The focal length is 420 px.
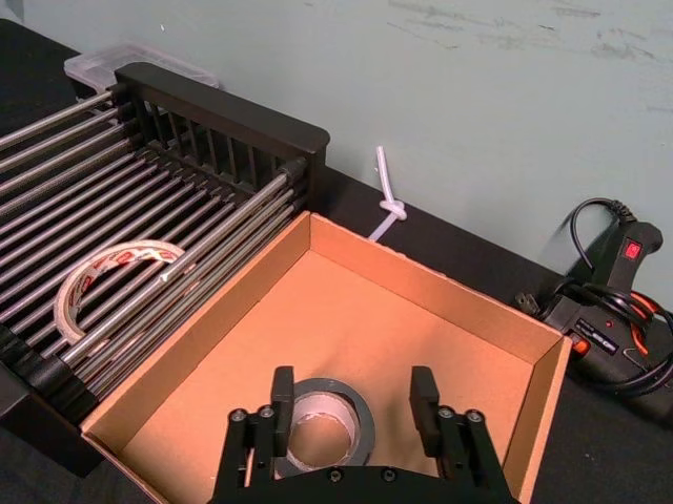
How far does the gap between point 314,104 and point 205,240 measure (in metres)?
0.21

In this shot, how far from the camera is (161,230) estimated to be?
340mm

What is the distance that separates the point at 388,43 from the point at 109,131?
253mm

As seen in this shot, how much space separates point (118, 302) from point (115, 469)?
109mm

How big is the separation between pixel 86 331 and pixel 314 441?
0.17 m

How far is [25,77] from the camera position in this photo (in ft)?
1.72

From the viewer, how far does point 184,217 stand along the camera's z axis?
35.1cm

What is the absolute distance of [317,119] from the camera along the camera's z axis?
402 millimetres

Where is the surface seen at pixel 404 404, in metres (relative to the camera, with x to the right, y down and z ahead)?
(0.041, 0.091, 0.256)

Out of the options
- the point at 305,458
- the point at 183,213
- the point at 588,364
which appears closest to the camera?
the point at 305,458

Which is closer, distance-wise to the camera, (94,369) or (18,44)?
(94,369)

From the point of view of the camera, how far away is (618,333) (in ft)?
0.84

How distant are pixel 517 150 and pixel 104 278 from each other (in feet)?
1.05

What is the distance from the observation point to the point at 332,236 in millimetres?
315

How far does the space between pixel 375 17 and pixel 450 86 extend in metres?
0.08

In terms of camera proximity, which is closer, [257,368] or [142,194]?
[257,368]

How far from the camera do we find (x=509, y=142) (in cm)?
30.7

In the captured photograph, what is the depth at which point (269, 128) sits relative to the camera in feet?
1.00

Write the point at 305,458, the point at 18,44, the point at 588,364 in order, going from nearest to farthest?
the point at 305,458, the point at 588,364, the point at 18,44

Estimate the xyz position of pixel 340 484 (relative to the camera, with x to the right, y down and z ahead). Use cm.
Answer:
(0.0, 6.6, 11.9)

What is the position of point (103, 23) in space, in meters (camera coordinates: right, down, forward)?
(-0.297, -0.296, 0.517)

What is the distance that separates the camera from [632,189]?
0.28m

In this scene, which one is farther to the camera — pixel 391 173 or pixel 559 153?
pixel 391 173
